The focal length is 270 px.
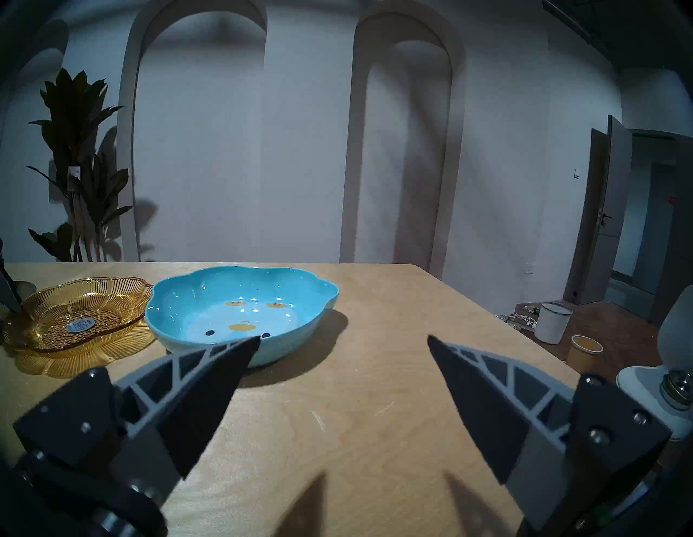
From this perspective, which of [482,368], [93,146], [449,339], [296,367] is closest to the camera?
[482,368]

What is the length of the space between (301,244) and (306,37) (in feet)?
3.878

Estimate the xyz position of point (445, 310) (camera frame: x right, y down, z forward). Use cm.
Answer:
(17.2, 7.1, 43.3)

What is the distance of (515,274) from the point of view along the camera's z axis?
2120mm

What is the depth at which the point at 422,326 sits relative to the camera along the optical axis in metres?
0.373

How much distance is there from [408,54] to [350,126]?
0.675m

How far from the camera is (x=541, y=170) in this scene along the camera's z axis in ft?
6.237

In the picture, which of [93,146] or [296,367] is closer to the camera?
[296,367]

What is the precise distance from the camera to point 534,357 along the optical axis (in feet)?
0.999

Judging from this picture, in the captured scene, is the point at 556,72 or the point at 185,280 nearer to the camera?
the point at 185,280

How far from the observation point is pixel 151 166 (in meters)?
1.444

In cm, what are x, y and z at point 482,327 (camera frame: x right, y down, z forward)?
(21.0, 9.0, 37.9)

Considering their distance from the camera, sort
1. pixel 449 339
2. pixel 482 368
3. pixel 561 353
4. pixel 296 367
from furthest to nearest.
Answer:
pixel 561 353
pixel 449 339
pixel 296 367
pixel 482 368

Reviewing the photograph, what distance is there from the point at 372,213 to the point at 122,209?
5.023 ft

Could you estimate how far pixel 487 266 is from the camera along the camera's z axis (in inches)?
79.27

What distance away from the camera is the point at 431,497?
0.147 meters

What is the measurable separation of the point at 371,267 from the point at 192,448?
0.589 meters

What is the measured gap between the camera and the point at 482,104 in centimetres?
163.2

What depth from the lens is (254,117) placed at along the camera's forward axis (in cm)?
151.2

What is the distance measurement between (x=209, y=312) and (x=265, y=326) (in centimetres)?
9.0

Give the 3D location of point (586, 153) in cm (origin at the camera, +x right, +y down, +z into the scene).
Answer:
(251.1, -117.6, 222.0)

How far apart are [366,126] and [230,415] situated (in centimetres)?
184.5

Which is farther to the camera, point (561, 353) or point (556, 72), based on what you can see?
point (556, 72)
